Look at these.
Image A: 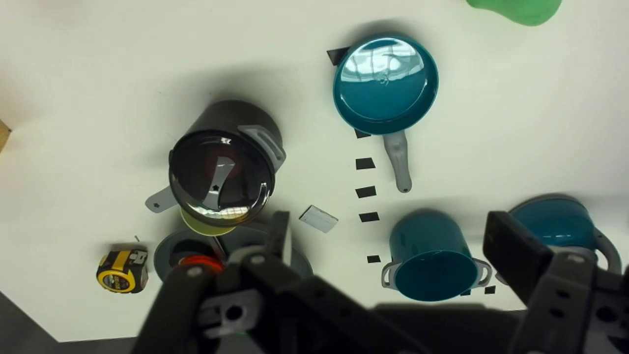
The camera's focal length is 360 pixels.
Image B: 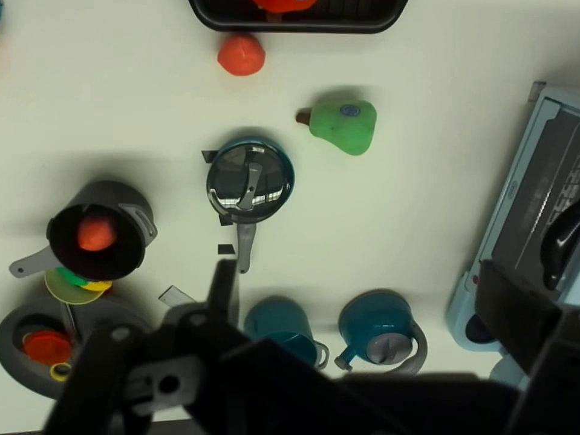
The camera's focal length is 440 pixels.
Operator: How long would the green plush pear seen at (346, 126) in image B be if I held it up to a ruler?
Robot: 7.8 cm.
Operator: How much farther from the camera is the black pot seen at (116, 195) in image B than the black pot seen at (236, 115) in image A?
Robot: 15.8 cm.
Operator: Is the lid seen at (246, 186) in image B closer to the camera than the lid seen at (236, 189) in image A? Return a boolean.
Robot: False
